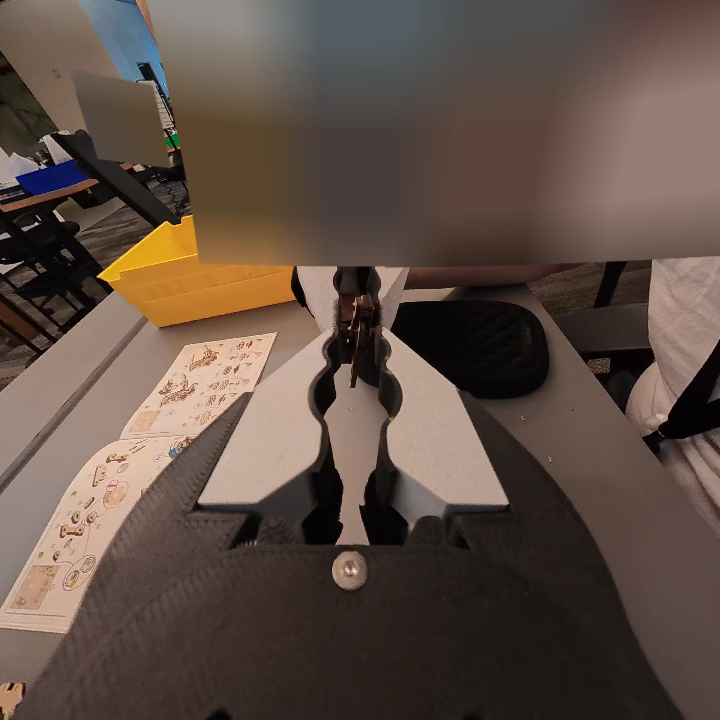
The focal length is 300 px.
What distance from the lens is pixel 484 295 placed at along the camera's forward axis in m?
0.370

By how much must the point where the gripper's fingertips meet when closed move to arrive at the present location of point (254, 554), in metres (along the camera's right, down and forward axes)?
(-0.018, 0.048, -0.100)

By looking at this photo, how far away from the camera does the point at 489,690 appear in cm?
3.9

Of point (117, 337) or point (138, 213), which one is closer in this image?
point (117, 337)

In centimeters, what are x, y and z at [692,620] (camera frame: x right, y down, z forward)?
(16.5, 12.9, 15.0)

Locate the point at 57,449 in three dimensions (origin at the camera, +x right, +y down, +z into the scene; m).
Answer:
(-0.335, 0.099, 0.334)

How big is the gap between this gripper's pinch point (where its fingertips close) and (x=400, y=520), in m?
0.139

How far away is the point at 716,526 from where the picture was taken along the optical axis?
220 millimetres

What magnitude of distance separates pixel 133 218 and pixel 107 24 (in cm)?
286.5

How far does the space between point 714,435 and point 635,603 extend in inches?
5.45

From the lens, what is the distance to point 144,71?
4.794m

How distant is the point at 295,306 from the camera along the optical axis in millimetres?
446

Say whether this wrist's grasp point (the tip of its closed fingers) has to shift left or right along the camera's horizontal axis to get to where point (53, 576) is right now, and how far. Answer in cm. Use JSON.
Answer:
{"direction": "left", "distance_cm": 23.1}

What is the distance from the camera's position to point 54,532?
25.0 centimetres

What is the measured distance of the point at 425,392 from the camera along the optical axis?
0.094 metres

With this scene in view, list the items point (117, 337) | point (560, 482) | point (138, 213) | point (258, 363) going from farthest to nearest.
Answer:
point (138, 213), point (117, 337), point (258, 363), point (560, 482)

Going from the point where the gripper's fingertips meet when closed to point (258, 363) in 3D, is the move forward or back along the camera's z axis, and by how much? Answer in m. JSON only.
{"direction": "forward", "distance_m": 0.215}

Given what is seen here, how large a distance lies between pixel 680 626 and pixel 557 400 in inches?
5.55

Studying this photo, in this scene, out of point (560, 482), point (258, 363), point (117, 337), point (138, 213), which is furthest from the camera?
point (138, 213)

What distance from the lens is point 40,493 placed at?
0.295 meters

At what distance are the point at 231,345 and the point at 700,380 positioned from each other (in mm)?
456

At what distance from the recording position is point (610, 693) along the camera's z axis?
38mm

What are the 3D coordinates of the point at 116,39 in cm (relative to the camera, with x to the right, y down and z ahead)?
(-369.9, -487.3, 459.4)

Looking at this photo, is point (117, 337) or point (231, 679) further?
point (117, 337)

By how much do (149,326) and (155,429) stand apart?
0.254 m

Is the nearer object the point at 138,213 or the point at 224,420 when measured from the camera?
the point at 224,420

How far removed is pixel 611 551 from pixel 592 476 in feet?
0.148
